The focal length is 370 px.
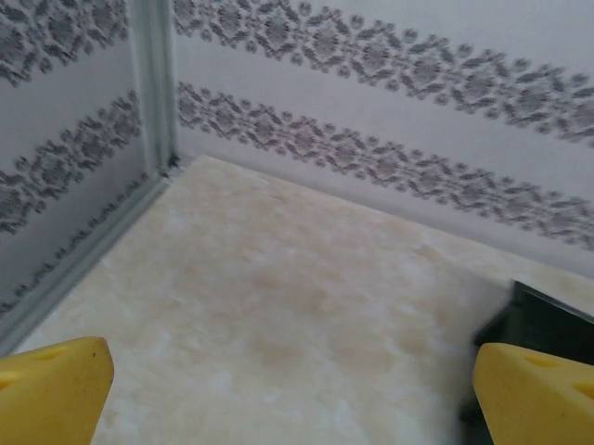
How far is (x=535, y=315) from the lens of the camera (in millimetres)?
368

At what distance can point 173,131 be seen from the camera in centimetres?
56.1

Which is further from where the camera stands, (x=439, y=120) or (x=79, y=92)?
(x=439, y=120)

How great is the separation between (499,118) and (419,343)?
0.894ft

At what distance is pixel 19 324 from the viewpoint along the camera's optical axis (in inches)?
14.13

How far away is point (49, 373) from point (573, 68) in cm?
48.3

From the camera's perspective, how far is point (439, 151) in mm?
465

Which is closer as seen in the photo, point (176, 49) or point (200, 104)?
point (176, 49)

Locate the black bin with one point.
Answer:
(548, 320)

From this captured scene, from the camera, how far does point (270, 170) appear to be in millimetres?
562

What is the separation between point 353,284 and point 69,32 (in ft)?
1.317

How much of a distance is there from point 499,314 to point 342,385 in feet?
0.554

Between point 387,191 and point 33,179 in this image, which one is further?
point 387,191

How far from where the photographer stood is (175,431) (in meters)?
0.297

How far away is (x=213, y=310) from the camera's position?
15.05 inches

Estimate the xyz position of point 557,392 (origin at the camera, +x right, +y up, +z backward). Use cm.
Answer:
(4.9, -3.1, -6.7)

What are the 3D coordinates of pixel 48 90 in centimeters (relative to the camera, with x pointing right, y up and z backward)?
(-23.9, 13.4, -35.7)

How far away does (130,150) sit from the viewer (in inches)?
20.26
